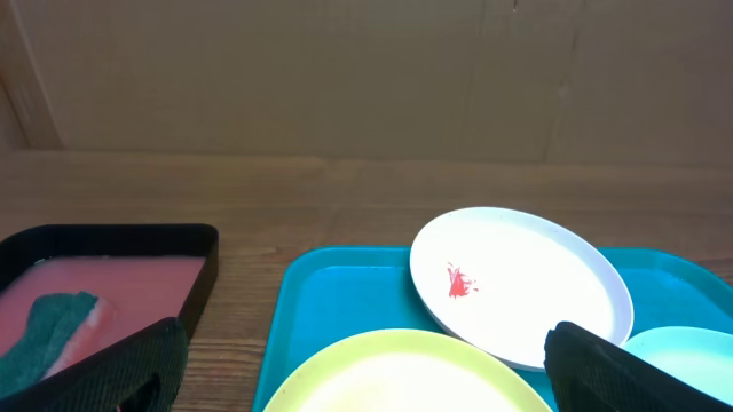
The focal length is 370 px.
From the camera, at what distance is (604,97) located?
0.573 m

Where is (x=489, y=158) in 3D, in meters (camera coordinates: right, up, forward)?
(0.205, 0.082, 0.623)

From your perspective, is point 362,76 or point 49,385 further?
point 362,76

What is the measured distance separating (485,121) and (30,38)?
686 mm

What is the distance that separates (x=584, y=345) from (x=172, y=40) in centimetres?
62.4

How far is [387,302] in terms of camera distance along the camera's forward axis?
13.08 inches

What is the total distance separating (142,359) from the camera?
0.077 metres

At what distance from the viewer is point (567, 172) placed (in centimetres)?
58.7

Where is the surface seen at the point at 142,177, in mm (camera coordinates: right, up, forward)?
(-326, 43, 535)

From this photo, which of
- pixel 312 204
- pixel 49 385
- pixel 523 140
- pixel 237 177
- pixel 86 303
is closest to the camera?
pixel 49 385

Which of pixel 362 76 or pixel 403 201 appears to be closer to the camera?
pixel 403 201

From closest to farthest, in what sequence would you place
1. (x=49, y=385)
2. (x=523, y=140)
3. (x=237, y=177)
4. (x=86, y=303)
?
(x=49, y=385) < (x=86, y=303) < (x=237, y=177) < (x=523, y=140)

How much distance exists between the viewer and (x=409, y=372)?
10.42 inches

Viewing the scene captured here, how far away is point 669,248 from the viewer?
41.7 cm

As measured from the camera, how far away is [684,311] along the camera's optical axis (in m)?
0.332

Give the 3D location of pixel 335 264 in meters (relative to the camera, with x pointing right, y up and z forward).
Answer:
(-0.032, -0.057, 0.370)

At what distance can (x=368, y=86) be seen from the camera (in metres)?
0.566

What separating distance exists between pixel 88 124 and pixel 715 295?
0.842 m

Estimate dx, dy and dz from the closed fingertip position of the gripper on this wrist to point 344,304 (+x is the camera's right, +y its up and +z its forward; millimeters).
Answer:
(-20, -52, 232)

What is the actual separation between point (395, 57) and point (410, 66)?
0.085 feet

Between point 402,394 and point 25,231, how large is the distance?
1.192 ft

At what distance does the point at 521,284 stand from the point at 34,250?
459 mm

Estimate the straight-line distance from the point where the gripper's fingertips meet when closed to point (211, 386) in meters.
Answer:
0.219

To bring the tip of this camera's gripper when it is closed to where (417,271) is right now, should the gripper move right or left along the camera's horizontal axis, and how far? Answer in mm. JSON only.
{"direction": "right", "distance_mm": 44}

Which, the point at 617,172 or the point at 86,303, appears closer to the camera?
the point at 86,303

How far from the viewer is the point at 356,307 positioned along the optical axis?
0.325 metres

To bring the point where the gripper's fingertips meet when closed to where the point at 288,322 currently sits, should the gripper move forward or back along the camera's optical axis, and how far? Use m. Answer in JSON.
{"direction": "forward", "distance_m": 0.208}
